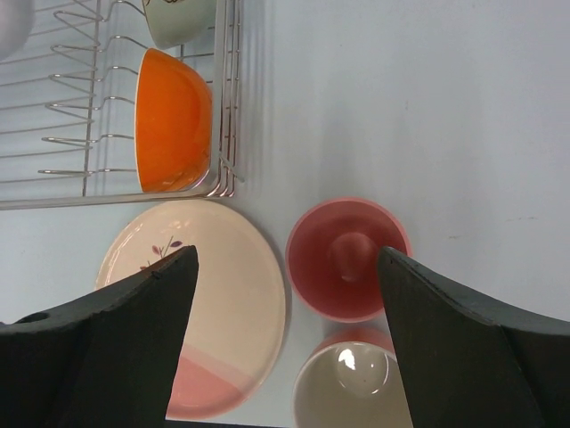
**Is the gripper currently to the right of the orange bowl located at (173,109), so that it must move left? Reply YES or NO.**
YES

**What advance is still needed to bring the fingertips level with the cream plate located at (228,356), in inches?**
0.9 inches

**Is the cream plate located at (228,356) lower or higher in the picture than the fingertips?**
lower

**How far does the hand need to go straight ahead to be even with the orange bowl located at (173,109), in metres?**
0.125 metres

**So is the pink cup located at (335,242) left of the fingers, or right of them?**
right

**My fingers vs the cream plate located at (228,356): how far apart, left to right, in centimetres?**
left by 5.6 centimetres

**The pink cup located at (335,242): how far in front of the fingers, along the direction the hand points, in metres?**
0.100 metres

